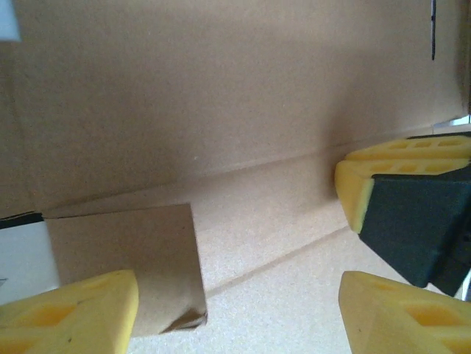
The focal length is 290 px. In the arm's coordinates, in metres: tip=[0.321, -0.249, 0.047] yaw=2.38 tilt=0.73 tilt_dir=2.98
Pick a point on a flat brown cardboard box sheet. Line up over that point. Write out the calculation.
Flat brown cardboard box sheet: at (221, 96)
Spot straight below the gripper: (189, 255)
Gap right in the image ~ 0.016 m
Gap up in the image ~ 0.067 m
Image right, in the arm's axes = (cos(yaw), sin(yaw)) = (cos(2.38), sin(2.38)) = (-0.724, 0.690)
Image up, in the arm's axes = (-sin(yaw), cos(yaw)) = (-0.690, -0.724)
Move = gap right * image right + gap up * image up = 0.016 * (-0.724, 0.690) + 0.067 * (-0.690, -0.724) = (-0.058, -0.037) m
New position = tip + move = (0.321, -0.249) + (-0.058, -0.037) = (0.263, -0.286) m
Distance to move = sqrt((-0.058)**2 + (-0.037)**2) = 0.069 m
Lined up before moving (within 0.02 m)? 0.069 >= 0.02, so no
